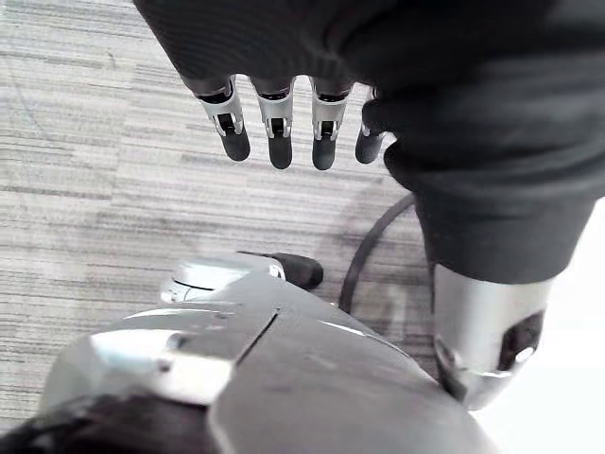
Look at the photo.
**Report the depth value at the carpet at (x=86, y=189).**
54.9 cm

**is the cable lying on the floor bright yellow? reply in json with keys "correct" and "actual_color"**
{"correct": false, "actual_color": "dark grey or black"}

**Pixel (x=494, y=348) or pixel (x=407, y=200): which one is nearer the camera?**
pixel (x=494, y=348)

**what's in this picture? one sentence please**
a close-up of a robot hand with silver and black fingers, seen above a light grey streaky floor.

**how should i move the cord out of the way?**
lift it gently, don't yank it

